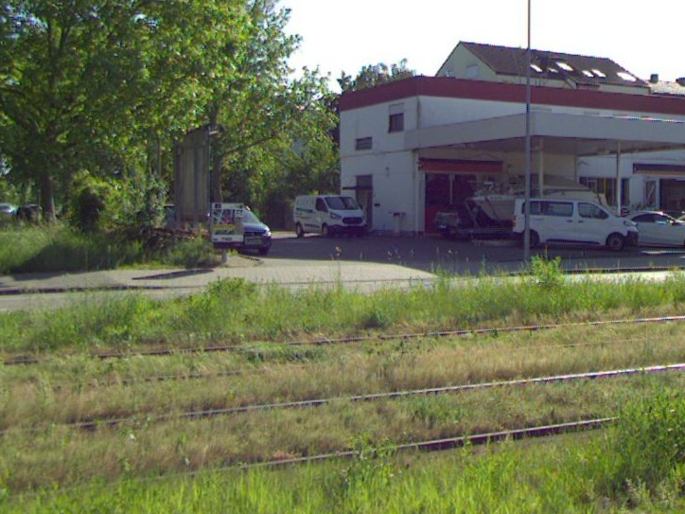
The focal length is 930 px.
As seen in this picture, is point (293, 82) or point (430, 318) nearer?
point (430, 318)

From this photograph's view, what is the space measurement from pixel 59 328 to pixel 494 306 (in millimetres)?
5484

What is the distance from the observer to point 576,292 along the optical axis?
13.4 meters

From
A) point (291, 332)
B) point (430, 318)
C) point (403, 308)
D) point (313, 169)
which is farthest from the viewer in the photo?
point (313, 169)

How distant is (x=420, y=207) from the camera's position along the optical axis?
1720 inches

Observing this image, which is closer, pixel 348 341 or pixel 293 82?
pixel 348 341

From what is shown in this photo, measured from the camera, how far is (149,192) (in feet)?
106

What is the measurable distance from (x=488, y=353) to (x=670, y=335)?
2.31 meters

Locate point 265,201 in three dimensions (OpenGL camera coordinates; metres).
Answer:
(-4.85, 3.45, -59.29)

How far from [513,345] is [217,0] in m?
25.1

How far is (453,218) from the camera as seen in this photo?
129 feet

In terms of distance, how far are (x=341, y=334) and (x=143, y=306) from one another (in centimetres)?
282

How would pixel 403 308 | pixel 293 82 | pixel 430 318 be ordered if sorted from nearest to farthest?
1. pixel 430 318
2. pixel 403 308
3. pixel 293 82

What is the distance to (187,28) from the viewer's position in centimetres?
3371

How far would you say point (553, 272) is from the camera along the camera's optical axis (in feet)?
47.3

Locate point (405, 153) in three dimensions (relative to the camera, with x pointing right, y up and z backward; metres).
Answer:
(3.04, 4.73, -44.21)

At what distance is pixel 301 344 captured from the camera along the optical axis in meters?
9.23

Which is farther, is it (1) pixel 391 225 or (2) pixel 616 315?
(1) pixel 391 225

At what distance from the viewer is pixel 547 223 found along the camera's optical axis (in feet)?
116

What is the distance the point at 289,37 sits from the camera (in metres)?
70.6

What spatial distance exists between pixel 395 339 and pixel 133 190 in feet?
88.3

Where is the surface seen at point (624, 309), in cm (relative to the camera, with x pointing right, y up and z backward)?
(370, -65, -1206)

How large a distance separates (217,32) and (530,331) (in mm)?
21876
